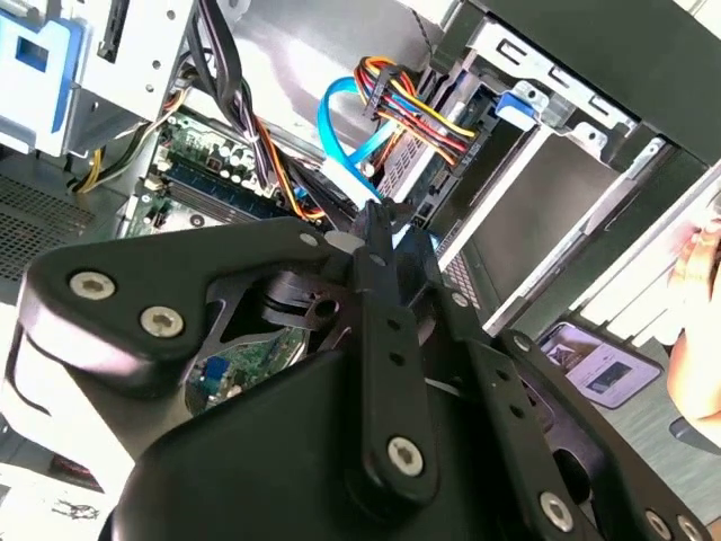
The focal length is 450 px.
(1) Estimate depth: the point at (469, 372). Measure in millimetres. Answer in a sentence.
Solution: The distance from the camera to the point at (469, 372) is 94 mm.
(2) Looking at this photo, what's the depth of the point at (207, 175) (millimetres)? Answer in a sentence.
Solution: Measured from the camera, the point at (207, 175) is 348 mm away.
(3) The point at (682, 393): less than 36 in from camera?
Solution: yes
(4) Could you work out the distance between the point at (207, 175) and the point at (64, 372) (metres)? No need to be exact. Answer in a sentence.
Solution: The direct distance between the point at (207, 175) and the point at (64, 372) works out to 0.30 m.
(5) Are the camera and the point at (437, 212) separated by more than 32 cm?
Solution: no
